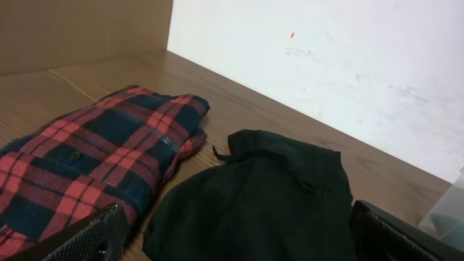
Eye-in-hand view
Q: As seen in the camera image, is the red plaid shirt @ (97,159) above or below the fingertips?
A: Above
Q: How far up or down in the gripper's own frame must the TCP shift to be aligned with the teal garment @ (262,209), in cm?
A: 11.3 cm down
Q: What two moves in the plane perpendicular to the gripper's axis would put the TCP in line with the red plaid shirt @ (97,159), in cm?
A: 13.8 cm to the left, 5.9 cm down
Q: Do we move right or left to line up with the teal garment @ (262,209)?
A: Right
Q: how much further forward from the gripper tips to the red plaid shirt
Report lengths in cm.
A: Approximately 13.0 cm
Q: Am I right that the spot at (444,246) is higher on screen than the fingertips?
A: No
